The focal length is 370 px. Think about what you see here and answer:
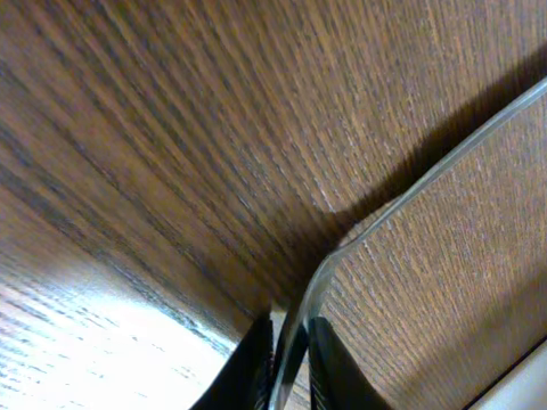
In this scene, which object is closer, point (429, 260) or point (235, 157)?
point (235, 157)

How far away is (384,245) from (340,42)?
55 mm

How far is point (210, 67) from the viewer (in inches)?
2.45

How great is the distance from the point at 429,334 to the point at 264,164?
99 millimetres

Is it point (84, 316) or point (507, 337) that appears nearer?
point (84, 316)

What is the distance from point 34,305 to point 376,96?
7.8 centimetres

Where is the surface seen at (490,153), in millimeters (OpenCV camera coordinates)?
(61, -15, 100)

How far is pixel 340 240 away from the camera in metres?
0.09

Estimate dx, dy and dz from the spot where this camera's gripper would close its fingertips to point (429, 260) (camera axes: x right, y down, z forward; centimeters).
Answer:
(4.4, -1.7, 1.6)

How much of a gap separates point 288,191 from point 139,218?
0.03 m

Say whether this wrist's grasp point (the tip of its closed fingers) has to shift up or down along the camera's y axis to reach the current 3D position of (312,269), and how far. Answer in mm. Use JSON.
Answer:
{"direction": "up", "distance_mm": 18}

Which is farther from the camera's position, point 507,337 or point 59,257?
point 507,337

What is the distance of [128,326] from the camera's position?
0.261ft

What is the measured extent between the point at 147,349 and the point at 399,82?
0.265 ft

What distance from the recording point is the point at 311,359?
0.271 ft

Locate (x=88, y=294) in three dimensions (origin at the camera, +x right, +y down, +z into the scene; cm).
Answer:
(-3.6, 1.7, 7.3)

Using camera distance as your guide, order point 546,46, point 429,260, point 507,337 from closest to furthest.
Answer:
point 546,46 → point 429,260 → point 507,337

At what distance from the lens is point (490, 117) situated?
3.68 inches

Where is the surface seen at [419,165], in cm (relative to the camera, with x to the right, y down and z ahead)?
(3.7, -1.0, 9.1)

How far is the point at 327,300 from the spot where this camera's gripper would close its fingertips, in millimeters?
14

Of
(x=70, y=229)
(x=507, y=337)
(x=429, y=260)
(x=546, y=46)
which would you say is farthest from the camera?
(x=507, y=337)

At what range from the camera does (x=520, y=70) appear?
0.09 m

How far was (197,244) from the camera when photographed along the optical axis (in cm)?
7.7

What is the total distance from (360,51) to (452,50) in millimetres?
25

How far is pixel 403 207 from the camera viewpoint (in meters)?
0.10

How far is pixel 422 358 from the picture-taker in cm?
13.8

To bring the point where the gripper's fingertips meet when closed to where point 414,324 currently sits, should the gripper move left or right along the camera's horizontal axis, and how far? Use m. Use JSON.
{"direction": "right", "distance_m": 0.044}
